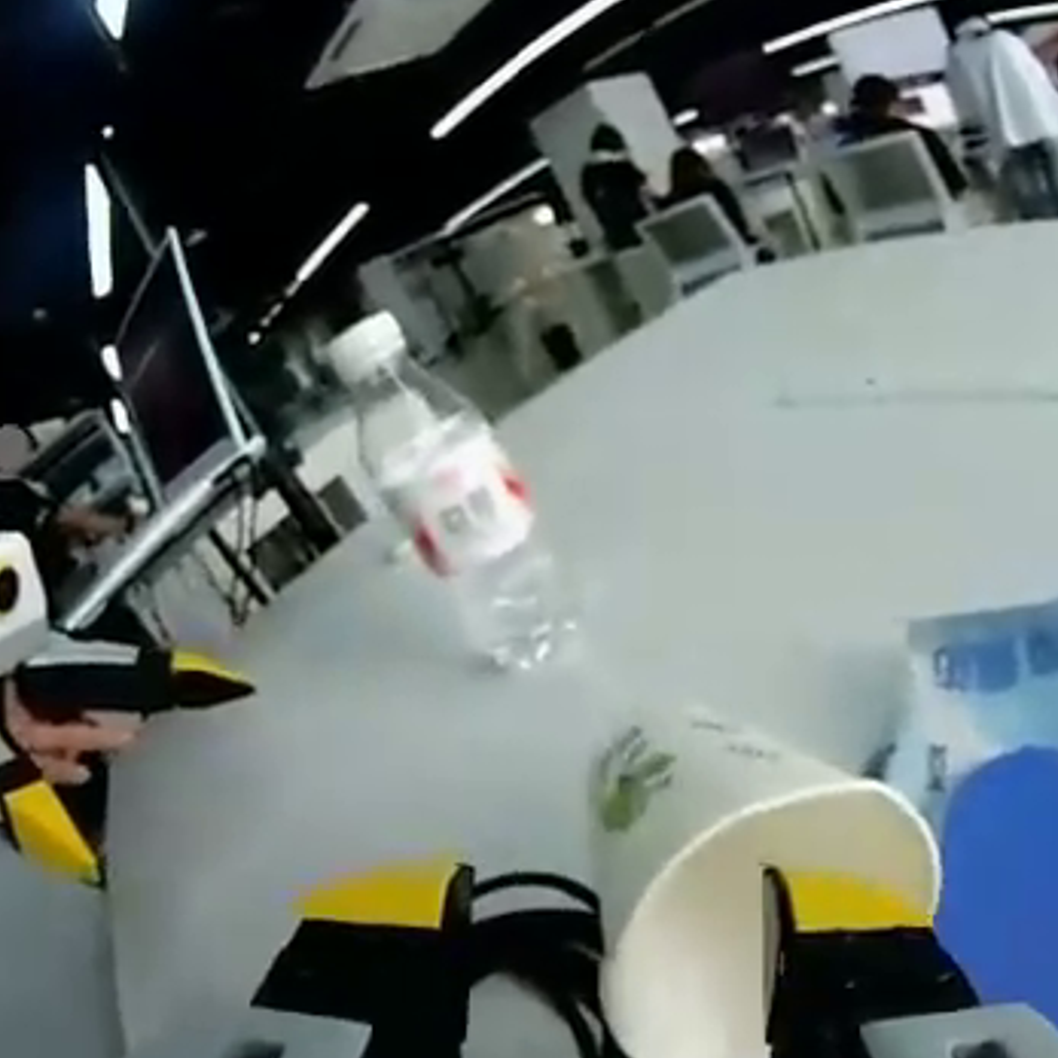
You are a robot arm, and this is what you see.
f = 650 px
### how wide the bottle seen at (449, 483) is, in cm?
It's about 5.2 cm across.

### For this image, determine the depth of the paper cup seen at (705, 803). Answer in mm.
About 107 mm from the camera.

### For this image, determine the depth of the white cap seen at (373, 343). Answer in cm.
Somewhere near 23.8 cm.

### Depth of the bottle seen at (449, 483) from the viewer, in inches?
I'd say 10.2 in.

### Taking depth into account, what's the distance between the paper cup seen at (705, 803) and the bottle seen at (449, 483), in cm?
My estimate is 18.9 cm.

